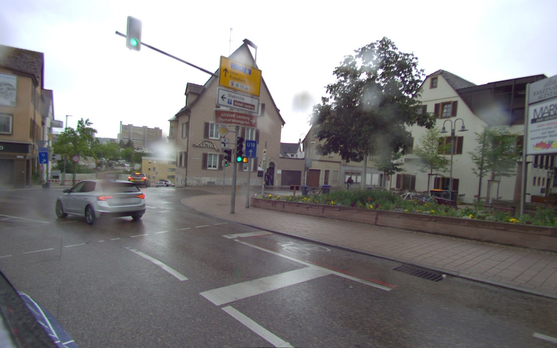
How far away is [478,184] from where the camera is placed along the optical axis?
71.1ft

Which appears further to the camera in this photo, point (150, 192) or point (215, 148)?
point (215, 148)

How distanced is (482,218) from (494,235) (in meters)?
1.37

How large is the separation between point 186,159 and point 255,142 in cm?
1768

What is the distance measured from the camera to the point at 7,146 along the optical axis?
22.7m

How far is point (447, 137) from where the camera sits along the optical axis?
22.4 meters

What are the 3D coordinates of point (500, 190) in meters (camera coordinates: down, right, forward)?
(1.17, 16.08, 20.53)

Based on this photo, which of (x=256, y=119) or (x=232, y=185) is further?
(x=232, y=185)

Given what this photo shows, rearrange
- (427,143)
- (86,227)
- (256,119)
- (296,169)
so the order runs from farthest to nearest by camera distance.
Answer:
(296,169)
(427,143)
(256,119)
(86,227)

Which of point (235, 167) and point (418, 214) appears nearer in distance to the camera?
point (418, 214)

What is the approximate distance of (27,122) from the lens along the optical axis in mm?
23346

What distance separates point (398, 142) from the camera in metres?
11.2

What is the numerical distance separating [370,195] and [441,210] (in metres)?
3.30

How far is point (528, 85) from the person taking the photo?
7.46 meters

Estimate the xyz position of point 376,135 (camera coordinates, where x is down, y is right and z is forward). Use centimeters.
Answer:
(-136, 388, 1096)

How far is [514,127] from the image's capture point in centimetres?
1994

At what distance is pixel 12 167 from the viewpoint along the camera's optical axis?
23.0 m

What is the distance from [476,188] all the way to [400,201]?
14.3 metres

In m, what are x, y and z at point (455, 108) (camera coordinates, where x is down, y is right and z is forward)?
(-5.04, 14.61, 23.29)

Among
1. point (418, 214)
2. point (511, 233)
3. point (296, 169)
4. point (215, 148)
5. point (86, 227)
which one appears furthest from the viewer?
point (296, 169)

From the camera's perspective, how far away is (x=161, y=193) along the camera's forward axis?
9965 mm

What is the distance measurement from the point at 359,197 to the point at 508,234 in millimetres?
5900

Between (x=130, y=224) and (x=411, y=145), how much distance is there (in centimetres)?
1088
